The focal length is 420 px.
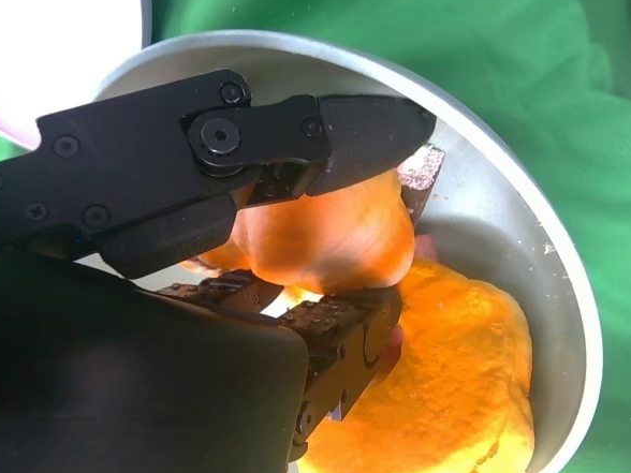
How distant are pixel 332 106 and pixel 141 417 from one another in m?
0.087

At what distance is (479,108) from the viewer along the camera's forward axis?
168mm

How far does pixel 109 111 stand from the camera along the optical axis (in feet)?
0.305

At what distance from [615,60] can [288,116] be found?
12.2 centimetres

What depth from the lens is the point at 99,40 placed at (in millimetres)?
221

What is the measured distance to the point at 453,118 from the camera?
89 millimetres

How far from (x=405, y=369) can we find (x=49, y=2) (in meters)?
0.257

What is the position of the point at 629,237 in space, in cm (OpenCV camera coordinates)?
(12.9, 0.0, 16.9)

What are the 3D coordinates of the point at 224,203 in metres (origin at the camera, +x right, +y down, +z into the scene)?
(-0.022, -0.008, 0.104)

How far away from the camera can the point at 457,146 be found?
0.148 meters

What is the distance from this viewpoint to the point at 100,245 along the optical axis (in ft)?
0.298

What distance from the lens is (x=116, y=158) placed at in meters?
0.092

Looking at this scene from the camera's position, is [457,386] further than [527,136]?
No

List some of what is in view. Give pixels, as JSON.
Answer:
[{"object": "bread", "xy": [332, 237]}]

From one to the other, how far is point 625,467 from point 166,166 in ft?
0.902

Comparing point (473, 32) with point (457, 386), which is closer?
point (457, 386)

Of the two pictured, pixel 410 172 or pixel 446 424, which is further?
pixel 410 172

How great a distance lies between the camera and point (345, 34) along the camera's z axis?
173 mm
